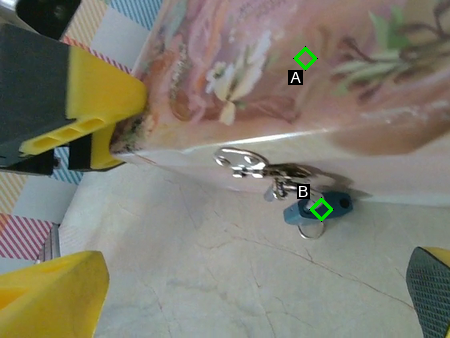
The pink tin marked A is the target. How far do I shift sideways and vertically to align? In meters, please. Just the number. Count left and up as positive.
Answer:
-0.012, 0.057
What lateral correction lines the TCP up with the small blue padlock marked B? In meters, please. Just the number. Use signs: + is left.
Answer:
-0.027
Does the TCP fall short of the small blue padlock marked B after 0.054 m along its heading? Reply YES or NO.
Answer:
NO
